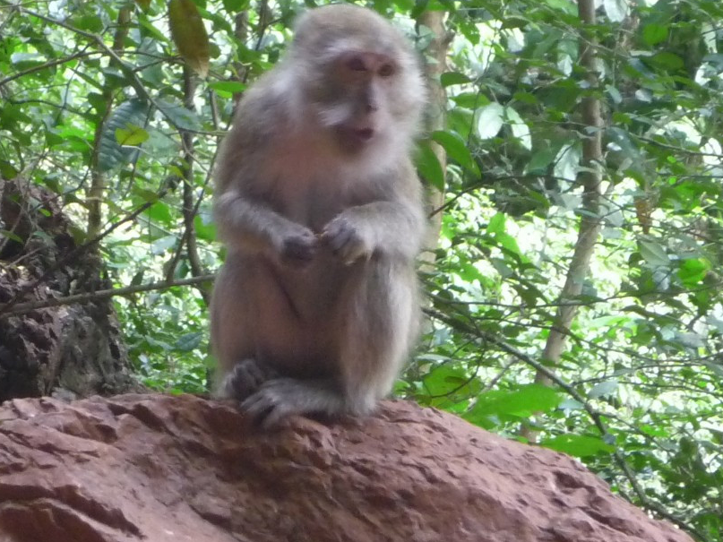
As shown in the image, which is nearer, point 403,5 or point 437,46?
point 403,5

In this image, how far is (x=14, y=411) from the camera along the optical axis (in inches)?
144

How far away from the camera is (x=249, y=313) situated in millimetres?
4769

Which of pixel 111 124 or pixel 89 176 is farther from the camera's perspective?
pixel 89 176

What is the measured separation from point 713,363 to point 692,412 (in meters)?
1.07

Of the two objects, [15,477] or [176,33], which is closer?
[15,477]

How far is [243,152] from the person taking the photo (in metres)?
5.05

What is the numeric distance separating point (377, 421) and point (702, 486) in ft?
11.1

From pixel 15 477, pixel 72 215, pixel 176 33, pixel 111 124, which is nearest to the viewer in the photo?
pixel 15 477

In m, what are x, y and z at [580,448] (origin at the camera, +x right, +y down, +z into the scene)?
(0.86, 0.70, 6.25)

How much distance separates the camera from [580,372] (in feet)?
26.8

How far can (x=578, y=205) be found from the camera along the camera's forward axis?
271 inches

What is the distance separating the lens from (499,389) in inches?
290

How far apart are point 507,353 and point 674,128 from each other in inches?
65.8

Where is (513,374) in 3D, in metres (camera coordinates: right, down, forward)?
(0.82, 0.55, 8.45)

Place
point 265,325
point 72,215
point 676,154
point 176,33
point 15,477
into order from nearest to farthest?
point 15,477 < point 176,33 < point 265,325 < point 676,154 < point 72,215

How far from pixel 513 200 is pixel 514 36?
74cm

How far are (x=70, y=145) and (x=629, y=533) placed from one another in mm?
4390

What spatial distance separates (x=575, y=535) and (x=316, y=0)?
183 inches

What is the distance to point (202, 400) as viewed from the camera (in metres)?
3.94

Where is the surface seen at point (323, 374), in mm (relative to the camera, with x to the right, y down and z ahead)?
(-112, 301, 4538)

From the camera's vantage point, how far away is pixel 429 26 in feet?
26.7

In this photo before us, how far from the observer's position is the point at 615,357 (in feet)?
31.1
